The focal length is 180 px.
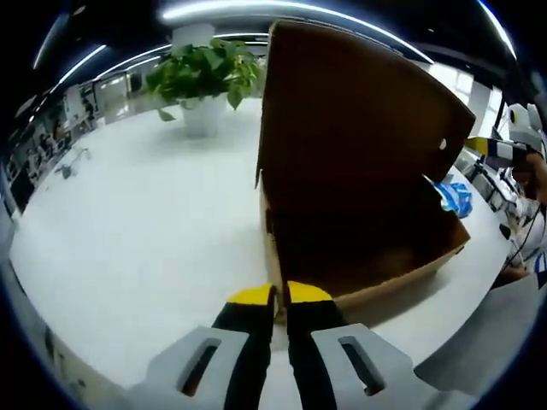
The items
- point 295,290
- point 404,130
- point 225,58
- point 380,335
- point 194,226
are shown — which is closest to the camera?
point 295,290

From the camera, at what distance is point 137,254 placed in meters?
0.198

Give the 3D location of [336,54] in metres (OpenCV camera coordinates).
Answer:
(0.055, -0.147, 0.126)

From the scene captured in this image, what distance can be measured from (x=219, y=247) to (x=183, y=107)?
397 mm

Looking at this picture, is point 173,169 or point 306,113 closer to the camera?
point 306,113

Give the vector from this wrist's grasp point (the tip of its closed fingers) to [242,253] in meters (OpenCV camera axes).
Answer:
(-0.047, 0.015, 0.104)

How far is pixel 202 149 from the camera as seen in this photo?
423 mm

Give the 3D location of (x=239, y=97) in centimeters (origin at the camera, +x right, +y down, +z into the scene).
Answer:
(-9.8, -25.7, 37.8)

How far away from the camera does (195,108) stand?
1.344ft

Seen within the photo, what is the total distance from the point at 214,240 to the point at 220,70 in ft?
1.304

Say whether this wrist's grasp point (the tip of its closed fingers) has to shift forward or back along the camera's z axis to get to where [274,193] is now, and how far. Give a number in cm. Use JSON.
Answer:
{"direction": "forward", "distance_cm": 10.2}

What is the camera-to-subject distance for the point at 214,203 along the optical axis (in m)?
0.288

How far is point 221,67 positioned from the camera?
1.102 ft

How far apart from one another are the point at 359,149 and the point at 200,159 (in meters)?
0.345

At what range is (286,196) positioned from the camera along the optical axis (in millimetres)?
233

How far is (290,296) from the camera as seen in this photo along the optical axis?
0.089m

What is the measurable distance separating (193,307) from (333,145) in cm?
25.1

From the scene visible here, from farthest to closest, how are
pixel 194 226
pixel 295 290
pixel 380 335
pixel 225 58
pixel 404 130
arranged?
pixel 225 58
pixel 194 226
pixel 404 130
pixel 380 335
pixel 295 290

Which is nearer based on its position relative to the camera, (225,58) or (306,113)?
(306,113)

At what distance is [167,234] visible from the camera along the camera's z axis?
23.3cm

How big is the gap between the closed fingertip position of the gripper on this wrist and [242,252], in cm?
11.5

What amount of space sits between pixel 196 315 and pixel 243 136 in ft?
1.527

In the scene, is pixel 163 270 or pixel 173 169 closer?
pixel 163 270

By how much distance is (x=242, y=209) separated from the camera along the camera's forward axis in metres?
0.284

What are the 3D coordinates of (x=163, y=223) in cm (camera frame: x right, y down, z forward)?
(-18.8, 3.2, 24.7)

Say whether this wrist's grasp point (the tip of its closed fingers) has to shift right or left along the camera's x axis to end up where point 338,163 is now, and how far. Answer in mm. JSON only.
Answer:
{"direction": "right", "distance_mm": 75}

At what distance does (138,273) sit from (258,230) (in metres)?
0.193
